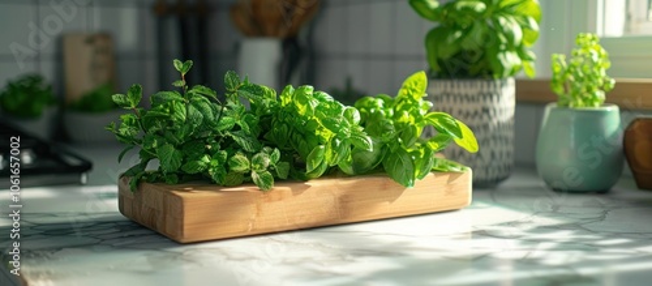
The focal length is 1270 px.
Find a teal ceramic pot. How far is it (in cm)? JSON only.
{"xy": [580, 148], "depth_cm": 167.8}
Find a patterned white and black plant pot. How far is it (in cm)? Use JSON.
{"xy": [483, 123], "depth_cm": 173.3}
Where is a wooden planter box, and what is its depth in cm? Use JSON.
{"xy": [286, 205], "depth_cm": 143.3}
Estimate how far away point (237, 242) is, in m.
1.404
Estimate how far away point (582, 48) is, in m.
1.683
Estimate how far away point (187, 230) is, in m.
1.376
